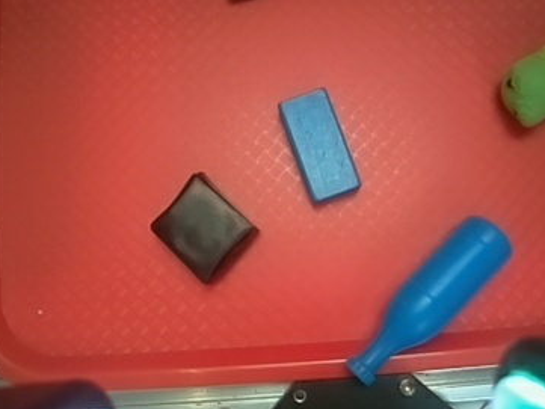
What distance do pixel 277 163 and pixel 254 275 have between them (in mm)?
75

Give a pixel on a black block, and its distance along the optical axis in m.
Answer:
[204, 227], 0.317 m

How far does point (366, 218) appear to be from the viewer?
1.064ft

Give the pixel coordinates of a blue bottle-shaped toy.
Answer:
[440, 293]

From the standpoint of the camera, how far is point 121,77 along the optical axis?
1.154ft

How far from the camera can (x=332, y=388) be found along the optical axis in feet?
0.955

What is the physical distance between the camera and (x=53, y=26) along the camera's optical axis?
1.185 feet

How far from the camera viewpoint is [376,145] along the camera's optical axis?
0.331 meters

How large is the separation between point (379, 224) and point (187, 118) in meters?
0.146

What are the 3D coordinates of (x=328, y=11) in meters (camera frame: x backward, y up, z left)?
(-0.347, 0.134, -0.038)

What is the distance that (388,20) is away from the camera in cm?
34.3

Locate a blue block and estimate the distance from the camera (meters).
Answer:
(319, 144), 0.323 meters

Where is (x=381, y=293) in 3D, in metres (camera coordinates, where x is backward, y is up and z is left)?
(-0.316, -0.057, -0.070)

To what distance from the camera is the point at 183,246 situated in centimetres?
31.7

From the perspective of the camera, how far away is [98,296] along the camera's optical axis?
331 millimetres

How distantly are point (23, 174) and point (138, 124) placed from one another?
0.085 meters

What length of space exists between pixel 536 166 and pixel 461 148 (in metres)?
0.053
